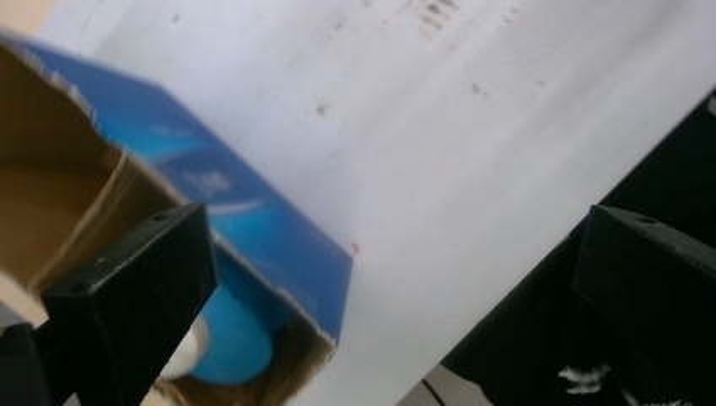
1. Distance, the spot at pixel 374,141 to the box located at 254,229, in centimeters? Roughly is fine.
16 centimeters or so.
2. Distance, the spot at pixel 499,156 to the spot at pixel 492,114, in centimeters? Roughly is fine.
4 centimeters or so.
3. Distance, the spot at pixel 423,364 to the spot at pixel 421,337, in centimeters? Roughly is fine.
3 centimeters or so.
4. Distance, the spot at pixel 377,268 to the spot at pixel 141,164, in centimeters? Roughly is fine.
23 centimeters or so.
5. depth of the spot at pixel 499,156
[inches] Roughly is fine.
I'd say 14 inches.
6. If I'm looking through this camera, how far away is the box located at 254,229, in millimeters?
236 millimeters, roughly.
